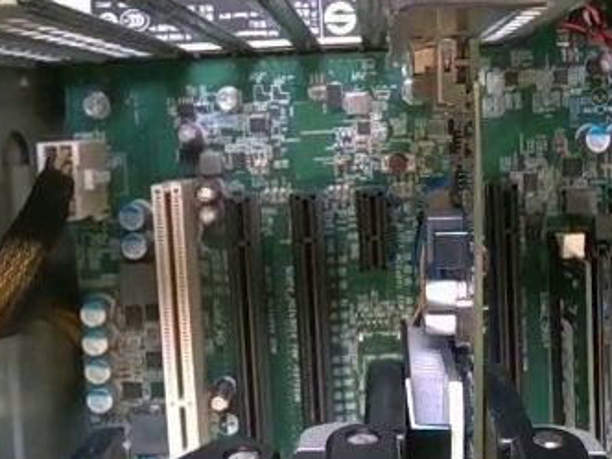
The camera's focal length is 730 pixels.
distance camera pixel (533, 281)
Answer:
~22.9 cm
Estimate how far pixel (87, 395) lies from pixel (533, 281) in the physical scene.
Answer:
~14.6 cm
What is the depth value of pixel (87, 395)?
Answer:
~24.1 cm
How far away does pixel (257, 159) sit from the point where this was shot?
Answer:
~23.2 cm
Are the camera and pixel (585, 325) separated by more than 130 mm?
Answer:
yep
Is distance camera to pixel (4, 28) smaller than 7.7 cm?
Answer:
nope
